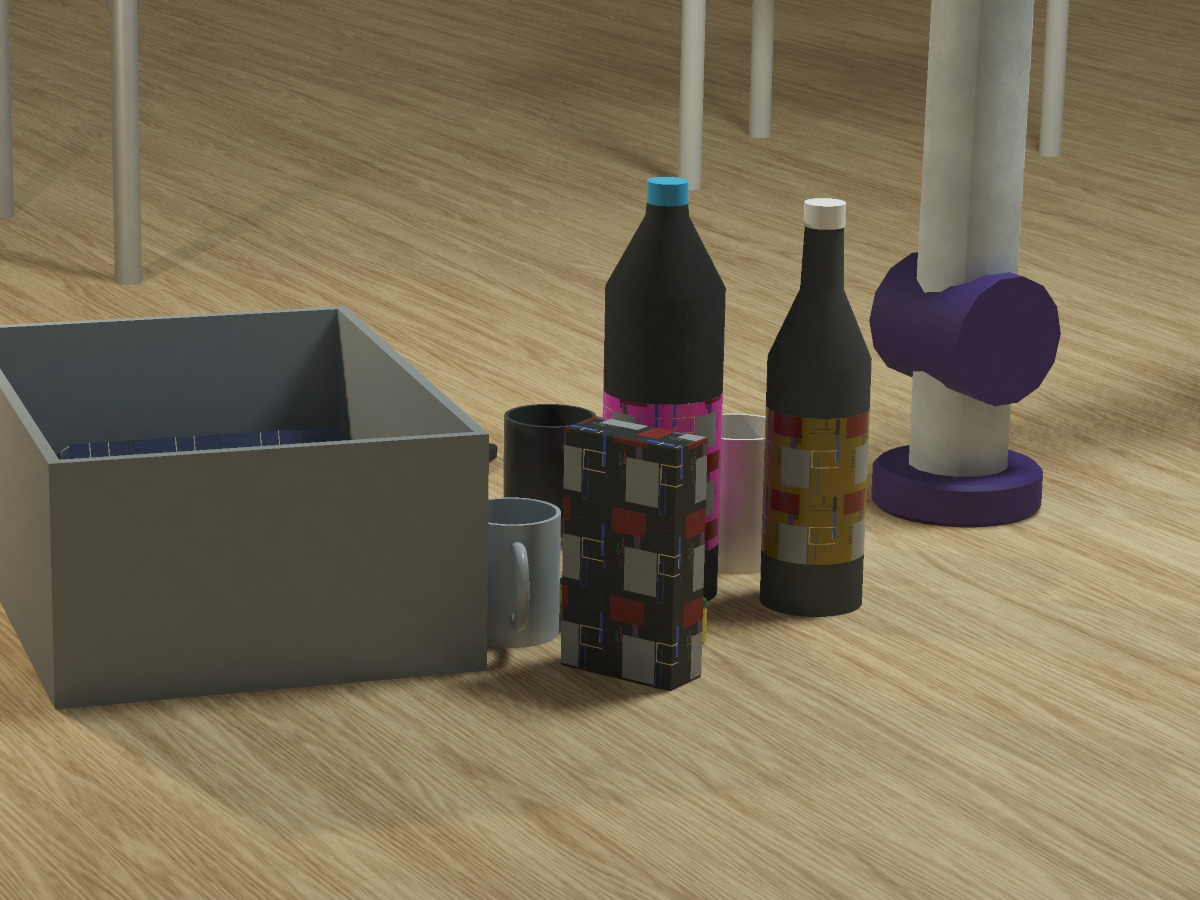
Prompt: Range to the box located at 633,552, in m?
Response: 2.31

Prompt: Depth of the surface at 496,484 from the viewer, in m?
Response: 2.81

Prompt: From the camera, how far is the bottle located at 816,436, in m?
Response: 2.45

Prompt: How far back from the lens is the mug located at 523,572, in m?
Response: 2.35

